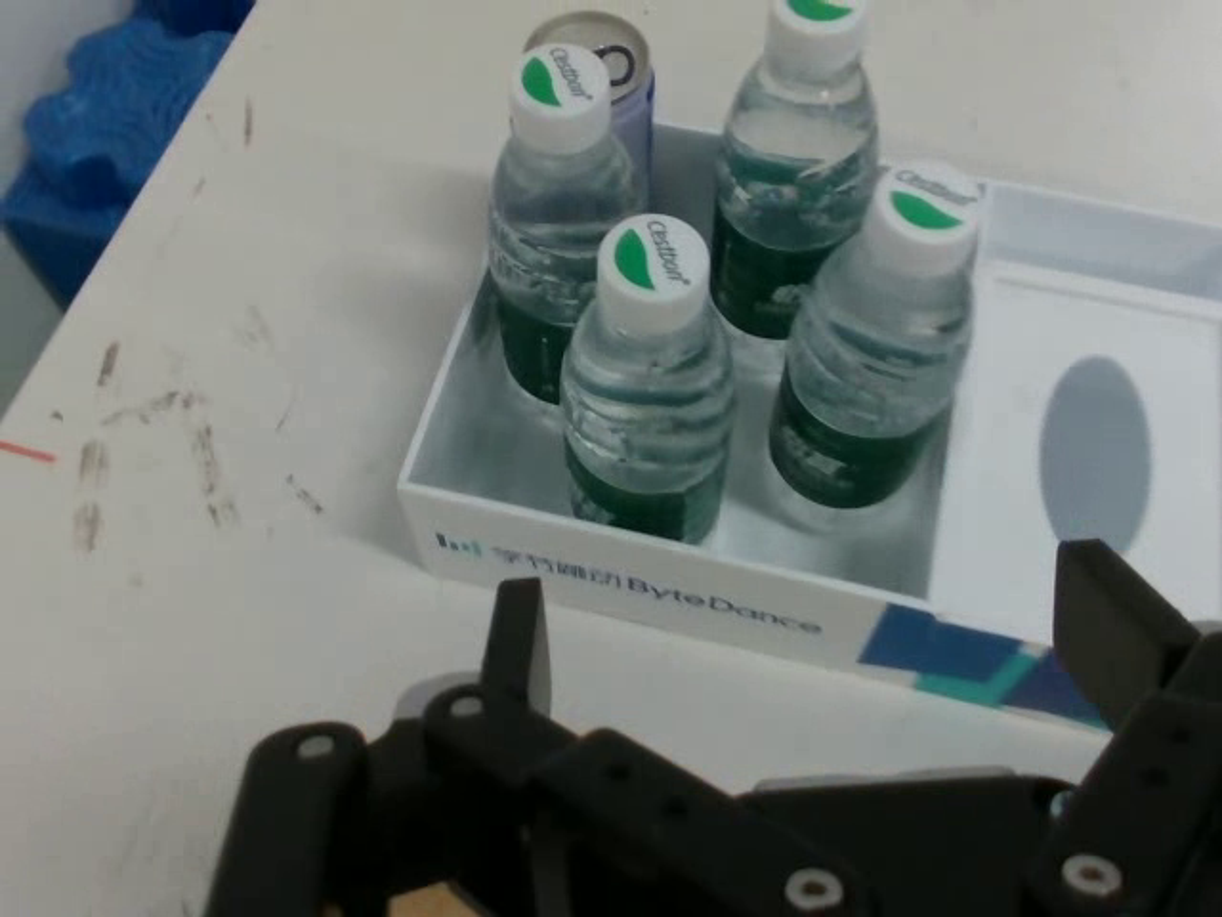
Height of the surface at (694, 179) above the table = 55mm
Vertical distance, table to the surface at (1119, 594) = 295mm
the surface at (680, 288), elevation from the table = 188mm
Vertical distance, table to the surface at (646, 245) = 189mm
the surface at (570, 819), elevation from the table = 330mm
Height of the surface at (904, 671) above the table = 19mm
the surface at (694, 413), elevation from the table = 135mm
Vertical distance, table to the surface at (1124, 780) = 339mm
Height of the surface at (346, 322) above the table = 0mm
